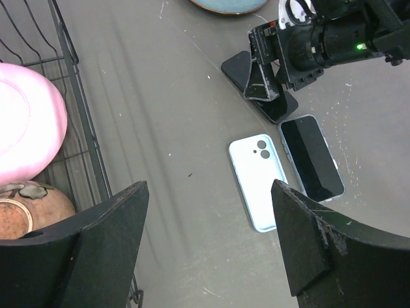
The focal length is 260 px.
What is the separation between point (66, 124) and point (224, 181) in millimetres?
255

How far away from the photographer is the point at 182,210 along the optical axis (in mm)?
392

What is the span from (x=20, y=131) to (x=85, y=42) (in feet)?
0.664

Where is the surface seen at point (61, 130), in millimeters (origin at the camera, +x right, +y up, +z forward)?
(-209, 35, 369)

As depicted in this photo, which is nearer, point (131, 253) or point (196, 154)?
point (131, 253)

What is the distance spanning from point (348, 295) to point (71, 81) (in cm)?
33.3

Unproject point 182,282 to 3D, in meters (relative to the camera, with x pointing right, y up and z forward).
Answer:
(-0.032, -0.185, 0.365)

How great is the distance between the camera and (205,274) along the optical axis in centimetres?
37.1

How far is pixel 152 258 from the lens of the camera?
1.212ft

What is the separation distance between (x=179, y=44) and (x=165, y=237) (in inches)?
13.36

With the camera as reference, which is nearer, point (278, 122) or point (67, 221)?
point (67, 221)

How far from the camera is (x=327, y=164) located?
43.1 centimetres

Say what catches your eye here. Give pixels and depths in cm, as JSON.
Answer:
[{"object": "light blue phone case", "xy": [257, 180], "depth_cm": 41.8}]

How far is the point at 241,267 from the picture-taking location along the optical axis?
380 mm

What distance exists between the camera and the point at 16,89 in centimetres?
35.8

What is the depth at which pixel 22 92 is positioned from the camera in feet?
1.179

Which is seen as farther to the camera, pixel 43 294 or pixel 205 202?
pixel 205 202

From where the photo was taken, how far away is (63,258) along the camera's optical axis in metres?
0.065
